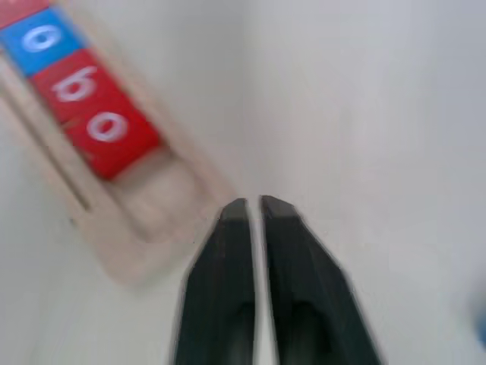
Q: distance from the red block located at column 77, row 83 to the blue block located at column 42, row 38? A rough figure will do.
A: ~0.03m.
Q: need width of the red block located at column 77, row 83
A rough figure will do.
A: ~0.03m.
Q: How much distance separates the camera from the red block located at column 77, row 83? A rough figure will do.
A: ~0.13m.
